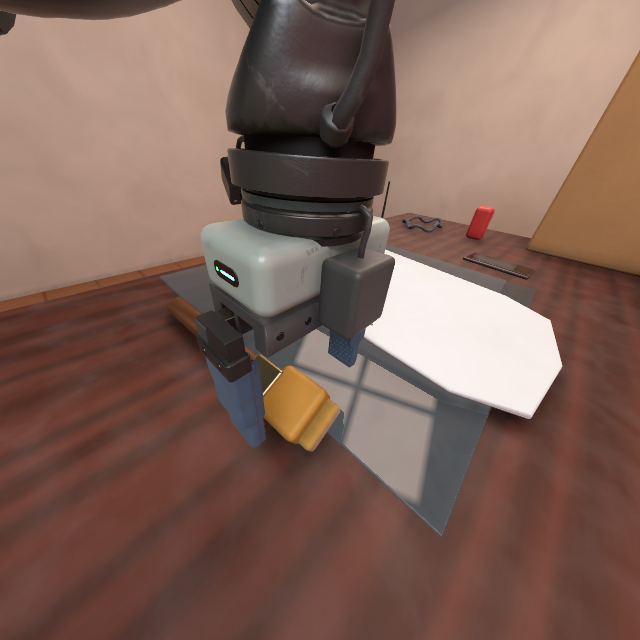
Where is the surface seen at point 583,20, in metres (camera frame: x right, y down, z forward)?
(1.588, -1.805, 1.421)

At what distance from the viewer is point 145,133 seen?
1755 millimetres

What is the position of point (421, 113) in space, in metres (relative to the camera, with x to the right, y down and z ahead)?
(0.916, -1.863, 2.126)

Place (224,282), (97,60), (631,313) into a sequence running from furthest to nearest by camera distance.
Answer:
(97,60)
(631,313)
(224,282)

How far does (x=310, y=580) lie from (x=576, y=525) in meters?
0.200

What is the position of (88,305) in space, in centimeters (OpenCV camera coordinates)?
(-35.5, -2.2, 36.1)

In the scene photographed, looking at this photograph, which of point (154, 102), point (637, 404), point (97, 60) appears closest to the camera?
point (637, 404)

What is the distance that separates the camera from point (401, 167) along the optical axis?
94.87 inches

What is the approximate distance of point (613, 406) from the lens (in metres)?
0.268

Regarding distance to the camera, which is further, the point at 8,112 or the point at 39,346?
the point at 8,112

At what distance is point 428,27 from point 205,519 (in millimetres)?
3158

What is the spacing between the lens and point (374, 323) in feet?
1.057

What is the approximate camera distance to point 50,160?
4.911 feet

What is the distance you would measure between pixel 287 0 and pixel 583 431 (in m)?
0.383

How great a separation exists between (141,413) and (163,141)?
2.441 m

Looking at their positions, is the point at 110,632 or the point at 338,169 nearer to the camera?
the point at 338,169

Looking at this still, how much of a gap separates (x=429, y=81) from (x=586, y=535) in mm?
2946

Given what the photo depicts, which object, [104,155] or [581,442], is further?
[104,155]

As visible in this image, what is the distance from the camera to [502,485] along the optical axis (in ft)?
0.638

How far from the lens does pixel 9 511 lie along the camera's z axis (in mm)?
162

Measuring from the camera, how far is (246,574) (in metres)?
0.145

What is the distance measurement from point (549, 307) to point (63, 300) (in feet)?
2.759

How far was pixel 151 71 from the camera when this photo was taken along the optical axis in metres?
1.643
